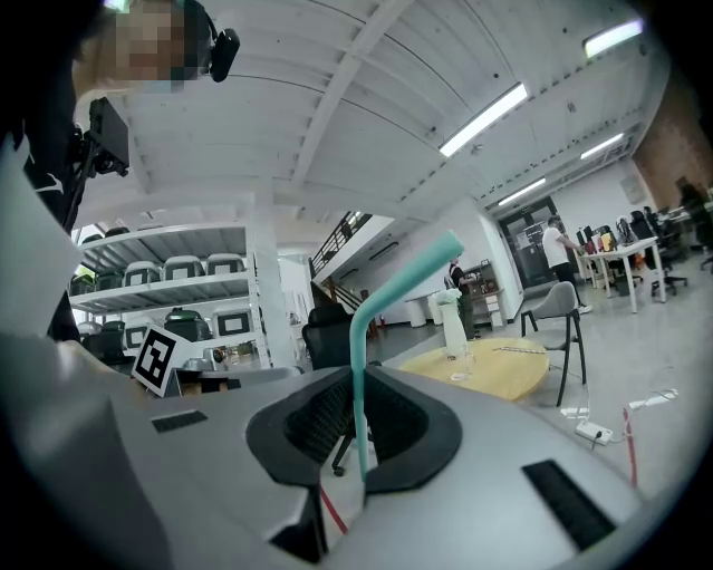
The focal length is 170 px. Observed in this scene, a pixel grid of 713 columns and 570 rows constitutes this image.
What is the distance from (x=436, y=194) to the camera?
3034 millimetres

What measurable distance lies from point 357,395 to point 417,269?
91mm

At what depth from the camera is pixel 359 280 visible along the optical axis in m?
6.20

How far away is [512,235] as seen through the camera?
156.95 inches

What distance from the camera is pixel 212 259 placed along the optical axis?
3.620 feet

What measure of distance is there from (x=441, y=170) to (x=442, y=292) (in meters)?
2.72

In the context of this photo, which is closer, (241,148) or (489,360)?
(489,360)

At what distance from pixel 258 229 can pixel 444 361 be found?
6.694ft

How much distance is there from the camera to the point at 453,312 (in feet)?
2.21

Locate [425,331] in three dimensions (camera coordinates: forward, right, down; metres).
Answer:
(3.367, 1.473, 1.004)

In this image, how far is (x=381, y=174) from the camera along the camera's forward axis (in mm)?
2330

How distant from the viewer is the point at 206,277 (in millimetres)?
968

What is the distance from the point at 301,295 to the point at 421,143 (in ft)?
12.91

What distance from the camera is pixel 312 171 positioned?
6.617 feet

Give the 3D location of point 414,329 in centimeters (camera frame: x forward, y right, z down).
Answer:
(391.1, 141.5, 109.5)

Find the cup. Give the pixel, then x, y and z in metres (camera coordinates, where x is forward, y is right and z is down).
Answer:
(462, 366), at (0.462, 0.343, 0.266)

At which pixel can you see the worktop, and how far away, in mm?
(502, 376), 368 mm

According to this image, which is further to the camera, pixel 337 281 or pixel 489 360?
pixel 337 281

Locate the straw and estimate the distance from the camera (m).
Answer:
(357, 336), 0.098 m
